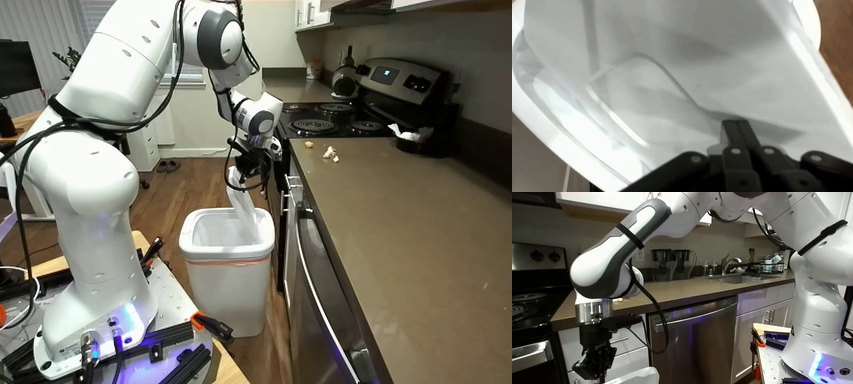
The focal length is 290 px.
Q: What is the depth value of point (x=810, y=156)? Tell me briefly.
A: 120 millimeters or so.
Q: Tell me how far into the scene point (x=539, y=172) sits, measured from the camera. Tell me briefly.
A: 452 millimeters.
Q: Could you work out the distance between point (x=764, y=154) and point (x=810, y=156)? Tell me briefly.
A: Best guess: 19 millimeters.
Q: Looking at this photo, what's the depth of point (x=764, y=154)? Answer in a sentence.
A: That's 123 millimeters.
Q: Looking at this photo, what's the depth of point (x=585, y=164)? Tell me briefly.
A: Somewhere near 349 millimeters.
